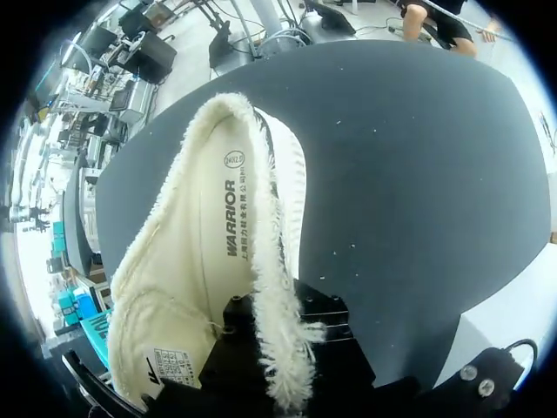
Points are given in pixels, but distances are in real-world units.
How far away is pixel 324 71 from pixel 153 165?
334 mm

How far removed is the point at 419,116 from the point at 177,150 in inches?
14.26

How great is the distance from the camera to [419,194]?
0.15 meters

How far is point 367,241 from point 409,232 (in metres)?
0.05

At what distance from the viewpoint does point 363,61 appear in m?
0.18

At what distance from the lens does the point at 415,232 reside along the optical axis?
15.2cm

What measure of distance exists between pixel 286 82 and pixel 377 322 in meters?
0.32

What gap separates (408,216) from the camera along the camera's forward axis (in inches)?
6.15

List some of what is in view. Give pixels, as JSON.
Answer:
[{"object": "pale insole", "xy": [222, 262]}]

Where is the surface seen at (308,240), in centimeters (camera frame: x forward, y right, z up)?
(18.8, 3.2, -3.4)

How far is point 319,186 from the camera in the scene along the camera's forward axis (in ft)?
0.62

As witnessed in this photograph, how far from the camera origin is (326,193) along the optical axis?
0.611 feet

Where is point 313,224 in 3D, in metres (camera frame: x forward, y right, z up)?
(0.187, 0.037, -0.017)

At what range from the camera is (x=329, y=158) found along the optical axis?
18.8 centimetres

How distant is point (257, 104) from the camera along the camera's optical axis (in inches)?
8.82
